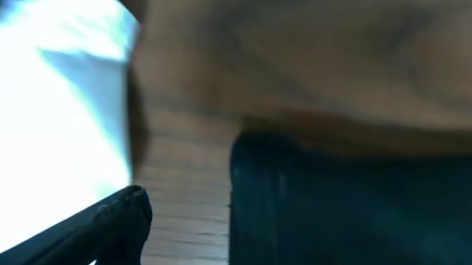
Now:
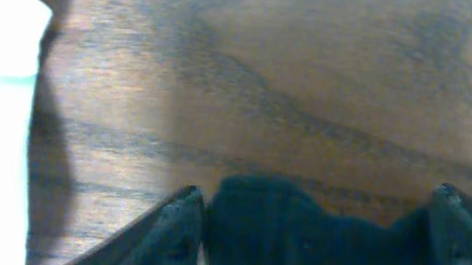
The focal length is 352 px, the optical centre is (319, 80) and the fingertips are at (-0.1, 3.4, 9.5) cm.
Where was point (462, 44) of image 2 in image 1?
[398, 45]
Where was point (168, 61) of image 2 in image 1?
[207, 55]
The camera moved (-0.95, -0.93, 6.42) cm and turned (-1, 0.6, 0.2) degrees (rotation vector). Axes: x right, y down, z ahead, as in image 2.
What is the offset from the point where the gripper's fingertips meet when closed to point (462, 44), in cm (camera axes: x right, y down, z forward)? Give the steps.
In image 1: (398, 45)
Lens distortion: small
Without the rotation = (398, 45) rotated by (1, -0.6, -0.2) degrees = (394, 39)
Shift in x = 394 - 462 = -68 px
Pixels from centre = 394 - 319 = 75 px
Depth = (focal length · move right - pixels from centre · move ahead) / shift = (352 · (-0.95) - 75 · 6.42) / (-68) = (-334.4 - 481.5) / (-68) = -815.9 / (-68) = 12.0 cm
Right of the camera = (x - centre x) · depth / focal length = (462 - 319) · 12.0 / 352 = 4.9 cm
Down from the camera = (y - centre y) · depth / focal length = (44 - 80) · 12.0 / 352 = -1.2 cm
From the fingertips = (right, down, depth) - fingertips = (4.9, -1.2, 12.0) - (-0.1, 3.4, 9.5) = (5.0, -4.6, 2.5) cm
Between the fingers? no
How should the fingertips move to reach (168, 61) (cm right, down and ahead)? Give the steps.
In image 1: (207, 55)
Lens distortion: small
Without the rotation = (207, 55) rotated by (1, -0.6, -0.2) degrees = (203, 49)
Shift in x = 203 - 168 = 35 px
Pixels from centre = 203 - 319 = -116 px
Depth = (focal length · move right - pixels from centre · move ahead) / shift = (352 · (-0.95) - (-116) · 6.42) / 35 = (-334.4 - (-744.72)) / 35 = 410.32 / 35 = 11.7 cm
Right of the camera = (x - centre x) · depth / focal length = (168 - 319) · 11.7 / 352 = -5.0 cm
Down from the camera = (y - centre y) · depth / focal length = (61 - 80) · 11.7 / 352 = -0.6 cm
From the fingertips = (right, down, depth) - fingertips = (-5.0, -0.6, 11.7) - (-0.1, 3.4, 9.5) = (-4.9, -4.0, 2.2) cm
Between the fingers? no
